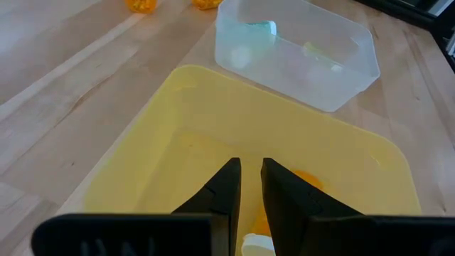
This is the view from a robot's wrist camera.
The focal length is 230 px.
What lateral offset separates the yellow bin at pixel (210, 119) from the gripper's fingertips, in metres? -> Left 0.028m.
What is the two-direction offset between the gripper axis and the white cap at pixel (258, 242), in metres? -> Right 0.010m; down 0.072m.
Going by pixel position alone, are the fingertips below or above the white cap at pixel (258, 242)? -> Above.
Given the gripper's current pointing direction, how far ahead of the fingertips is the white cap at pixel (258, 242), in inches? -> About 1.0in.
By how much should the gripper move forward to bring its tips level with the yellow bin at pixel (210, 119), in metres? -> About 0.106m.
